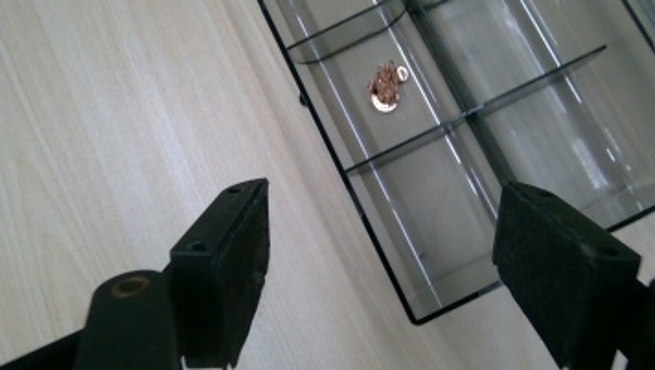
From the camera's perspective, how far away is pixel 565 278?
2.79 inches

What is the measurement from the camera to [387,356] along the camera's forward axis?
0.182 metres

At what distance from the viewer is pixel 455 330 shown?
7.07 inches

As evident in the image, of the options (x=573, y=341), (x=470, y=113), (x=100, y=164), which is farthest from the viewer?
(x=100, y=164)

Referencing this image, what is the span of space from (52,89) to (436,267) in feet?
0.698

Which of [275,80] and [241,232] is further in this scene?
[275,80]

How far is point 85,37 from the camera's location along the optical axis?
211 millimetres

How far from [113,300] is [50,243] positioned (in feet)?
0.563

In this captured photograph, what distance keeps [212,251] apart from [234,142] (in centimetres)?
13.6

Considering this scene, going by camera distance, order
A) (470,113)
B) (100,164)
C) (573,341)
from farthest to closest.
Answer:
1. (100,164)
2. (470,113)
3. (573,341)

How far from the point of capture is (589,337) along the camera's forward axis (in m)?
0.067

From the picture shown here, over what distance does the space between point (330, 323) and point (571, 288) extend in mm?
131

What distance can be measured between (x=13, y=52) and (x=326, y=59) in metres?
0.165

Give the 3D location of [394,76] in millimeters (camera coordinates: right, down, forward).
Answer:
(33, -53, 191)

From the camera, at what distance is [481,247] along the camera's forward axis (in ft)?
0.594

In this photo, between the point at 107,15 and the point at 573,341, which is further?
the point at 107,15

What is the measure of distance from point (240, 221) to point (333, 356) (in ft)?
0.415

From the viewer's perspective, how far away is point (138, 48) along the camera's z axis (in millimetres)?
208

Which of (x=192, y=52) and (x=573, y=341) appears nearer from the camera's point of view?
(x=573, y=341)

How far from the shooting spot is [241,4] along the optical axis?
20.5 centimetres

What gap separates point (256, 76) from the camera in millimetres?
200

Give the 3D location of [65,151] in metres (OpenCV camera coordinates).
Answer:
(-0.132, -0.017, 0.206)

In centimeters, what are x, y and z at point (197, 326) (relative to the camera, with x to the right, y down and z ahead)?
(-2.3, 2.5, 7.1)
